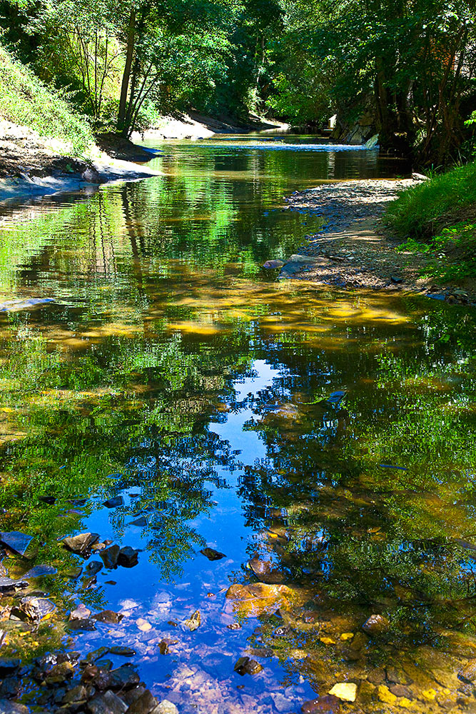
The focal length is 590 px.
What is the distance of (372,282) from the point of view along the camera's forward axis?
6684mm

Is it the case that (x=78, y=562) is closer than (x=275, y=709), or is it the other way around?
(x=275, y=709)

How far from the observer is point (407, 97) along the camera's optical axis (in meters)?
23.1

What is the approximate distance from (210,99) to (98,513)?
44.0 meters

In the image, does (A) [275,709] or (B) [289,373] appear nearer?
(A) [275,709]

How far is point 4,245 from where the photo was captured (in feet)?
27.9

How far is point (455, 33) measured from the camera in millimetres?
13242

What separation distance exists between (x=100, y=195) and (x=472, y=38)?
31.5 feet

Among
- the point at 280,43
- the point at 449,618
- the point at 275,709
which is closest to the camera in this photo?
the point at 275,709

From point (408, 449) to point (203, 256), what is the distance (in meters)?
5.35

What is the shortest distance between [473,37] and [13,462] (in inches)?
589

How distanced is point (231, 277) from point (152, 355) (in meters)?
2.75

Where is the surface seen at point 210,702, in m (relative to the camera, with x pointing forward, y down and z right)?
(1.74, 1.03, -0.08)

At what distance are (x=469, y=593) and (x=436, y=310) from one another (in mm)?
3918

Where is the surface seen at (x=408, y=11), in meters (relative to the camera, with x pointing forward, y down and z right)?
(19.08, -11.22, 5.53)

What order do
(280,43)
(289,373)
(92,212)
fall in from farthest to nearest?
1. (280,43)
2. (92,212)
3. (289,373)

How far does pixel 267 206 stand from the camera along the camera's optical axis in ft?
41.4

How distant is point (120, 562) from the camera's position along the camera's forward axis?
230 cm

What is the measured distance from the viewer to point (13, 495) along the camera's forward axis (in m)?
2.66

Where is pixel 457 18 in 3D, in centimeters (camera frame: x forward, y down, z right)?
(1236, -712, 460)

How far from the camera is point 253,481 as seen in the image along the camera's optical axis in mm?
2887

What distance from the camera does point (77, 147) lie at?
16703 mm

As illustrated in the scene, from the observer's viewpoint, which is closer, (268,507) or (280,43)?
(268,507)
